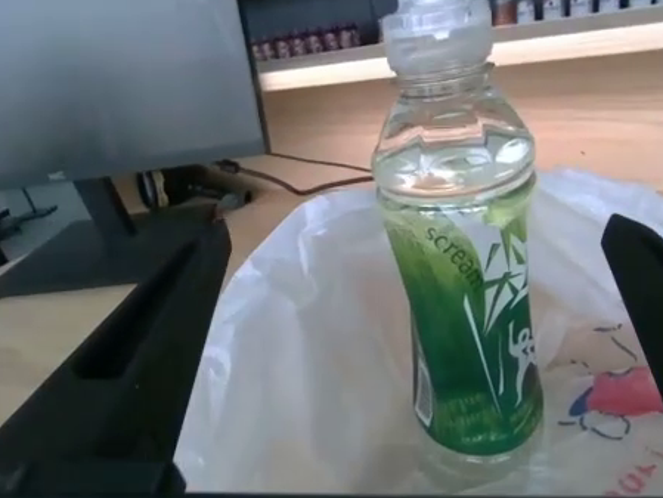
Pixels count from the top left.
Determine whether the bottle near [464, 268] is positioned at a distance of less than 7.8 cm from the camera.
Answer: No.
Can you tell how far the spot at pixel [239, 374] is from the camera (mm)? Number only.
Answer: 175
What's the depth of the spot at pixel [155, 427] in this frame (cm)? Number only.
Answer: 8.5
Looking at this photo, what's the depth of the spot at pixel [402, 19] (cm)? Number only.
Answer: 16.2
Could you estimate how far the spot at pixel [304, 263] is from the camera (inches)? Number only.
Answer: 8.4
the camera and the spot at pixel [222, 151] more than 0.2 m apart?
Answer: Yes.
